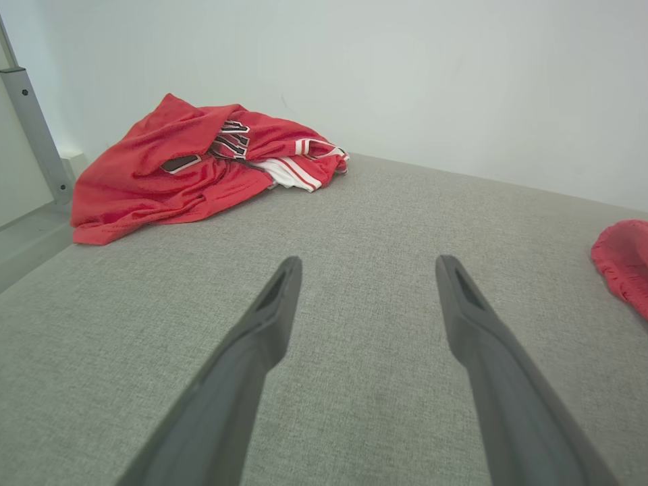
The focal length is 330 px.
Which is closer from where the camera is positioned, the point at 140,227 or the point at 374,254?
the point at 374,254

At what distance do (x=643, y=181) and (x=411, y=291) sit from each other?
61.6cm

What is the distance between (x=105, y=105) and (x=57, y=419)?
0.857 meters

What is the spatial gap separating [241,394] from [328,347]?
6.02 inches

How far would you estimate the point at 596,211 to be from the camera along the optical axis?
0.374m

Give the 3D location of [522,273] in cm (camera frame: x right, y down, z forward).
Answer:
(17.1, 2.6, 26.3)

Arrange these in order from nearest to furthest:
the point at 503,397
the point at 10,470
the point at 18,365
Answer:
the point at 503,397
the point at 10,470
the point at 18,365

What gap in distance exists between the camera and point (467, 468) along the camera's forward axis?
0.528ft

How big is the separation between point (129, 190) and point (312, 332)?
0.787 feet

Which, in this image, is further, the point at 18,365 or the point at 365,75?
the point at 365,75

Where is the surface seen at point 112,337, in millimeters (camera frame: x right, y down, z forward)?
(-142, 64, 231)

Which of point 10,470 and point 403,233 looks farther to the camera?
point 403,233

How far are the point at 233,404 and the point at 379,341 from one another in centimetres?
16.6

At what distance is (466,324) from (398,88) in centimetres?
62.3

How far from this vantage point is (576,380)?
0.618 feet

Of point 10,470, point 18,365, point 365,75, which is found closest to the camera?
point 10,470

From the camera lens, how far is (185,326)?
0.235m

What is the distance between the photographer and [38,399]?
0.663 feet

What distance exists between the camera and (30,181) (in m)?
0.817

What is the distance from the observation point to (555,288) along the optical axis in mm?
248

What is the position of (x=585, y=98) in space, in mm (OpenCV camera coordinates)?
(448, -251, 511)

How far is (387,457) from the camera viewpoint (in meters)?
0.167

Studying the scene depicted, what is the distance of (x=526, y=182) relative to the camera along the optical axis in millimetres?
605
